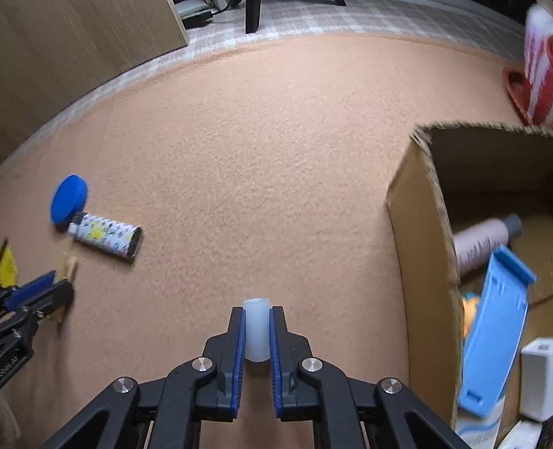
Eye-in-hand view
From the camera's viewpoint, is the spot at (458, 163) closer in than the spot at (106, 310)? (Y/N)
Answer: Y.
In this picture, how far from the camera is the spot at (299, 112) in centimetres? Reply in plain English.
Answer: Estimated at 17.8 centimeters.
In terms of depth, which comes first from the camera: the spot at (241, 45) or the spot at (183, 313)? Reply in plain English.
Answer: The nearer one is the spot at (183, 313).
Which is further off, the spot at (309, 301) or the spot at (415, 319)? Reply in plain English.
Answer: The spot at (309, 301) is further.
